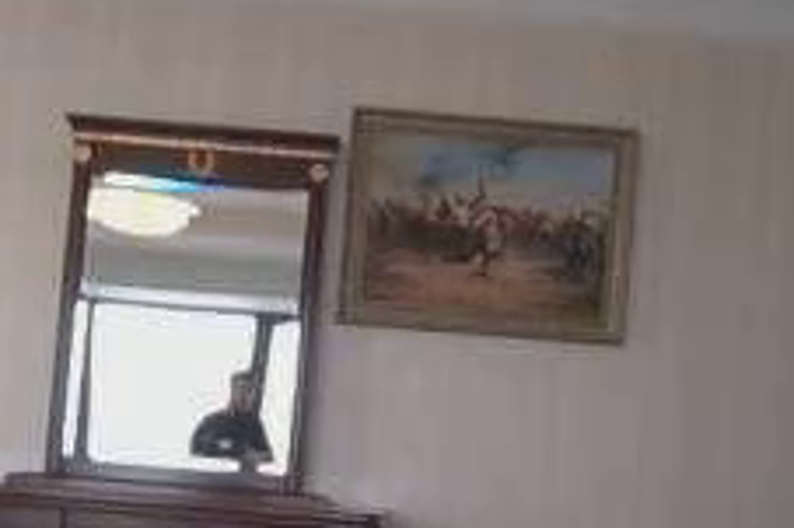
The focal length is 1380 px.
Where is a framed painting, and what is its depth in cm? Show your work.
Position in the image: (487, 225)
Edges: (347, 214), (629, 236)
Span in pixels = sqrt((629 - 347)**2 + (236 - 214)**2) = 283 px
Physical span ~ 76.7 cm
Depth = focal length * physical span / span in pixels = 1380 * 76.7 / 283 = 374.0 cm
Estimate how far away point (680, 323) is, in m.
3.756
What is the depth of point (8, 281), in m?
3.697
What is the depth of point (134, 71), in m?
3.724
